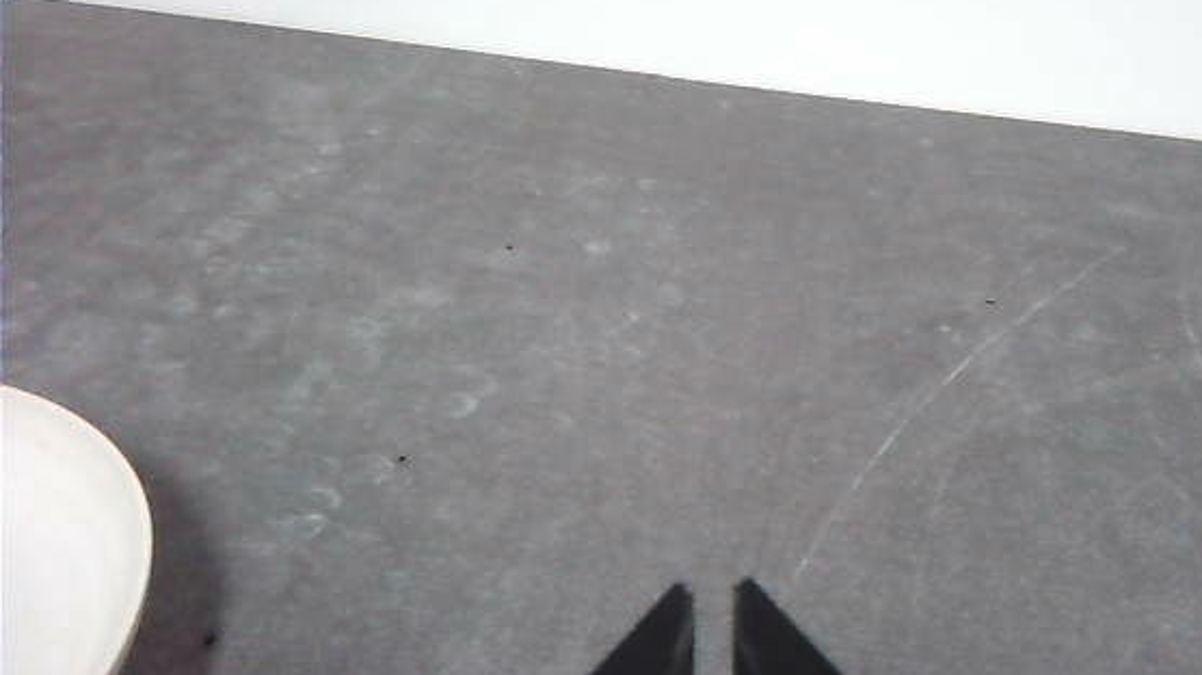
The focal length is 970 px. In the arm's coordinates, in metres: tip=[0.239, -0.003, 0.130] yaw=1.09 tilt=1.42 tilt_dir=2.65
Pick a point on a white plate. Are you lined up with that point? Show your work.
White plate: at (63, 591)
Spot straight below the gripper: below the image
Error right in the image ≈ -0.159 m
Error up in the image ≈ 0.097 m
Image right, in the arm's axes = (cos(yaw), sin(yaw)) = (cos(1.09), sin(1.09)) = (0.462, 0.887)
Image up, in the arm's axes = (-sin(yaw), cos(yaw)) = (-0.887, 0.462)
Move = error right * image right + error up * image up = -0.159 * (0.462, 0.887) + 0.097 * (-0.887, 0.462) = (-0.159, -0.096) m
New position = tip + move = (0.239, -0.003) + (-0.159, -0.096) = (0.080, -0.099) m
Distance to move = sqrt((-0.159)^2 + (-0.096)^2) = 0.186 m
Lined up (within 0.02 m)? 0.186 >= 0.02, so no
